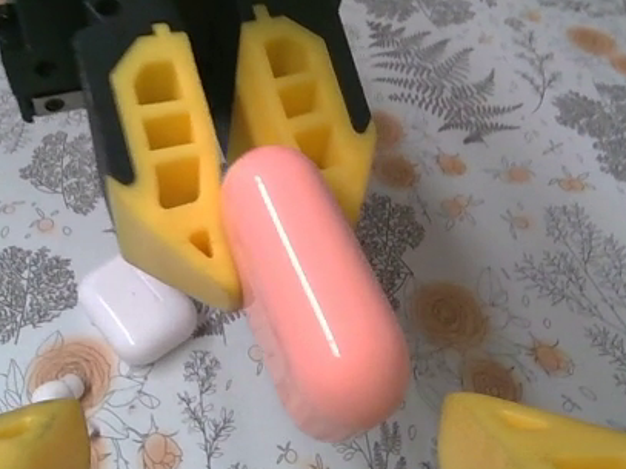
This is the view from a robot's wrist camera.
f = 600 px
Prompt: Identify whether the white pill-shaped charging case at <145, 319> is left or right of the gripper in the image.
Response: To line up with the white pill-shaped charging case at <145, 319>, the gripper must shift left.

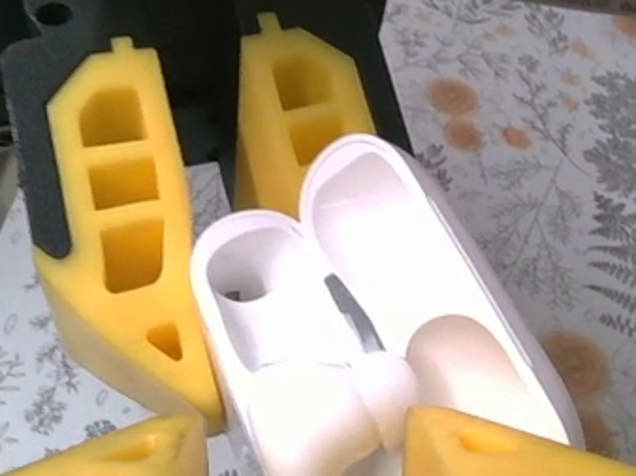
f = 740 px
Prompt: Identify whether the white charging case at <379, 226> is left or right of the gripper in the image.
Response: To line up with the white charging case, the gripper must shift right.

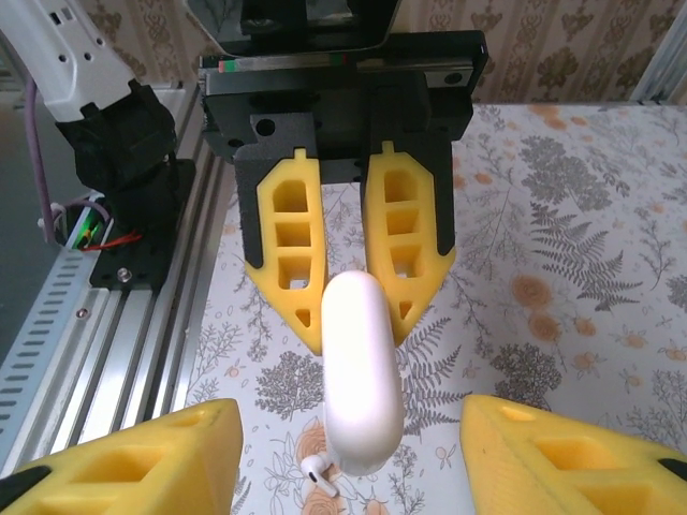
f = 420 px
Prompt: Identify whether the earbud is left or right of the gripper in the image.
Response: To line up with the earbud, the gripper must shift left.

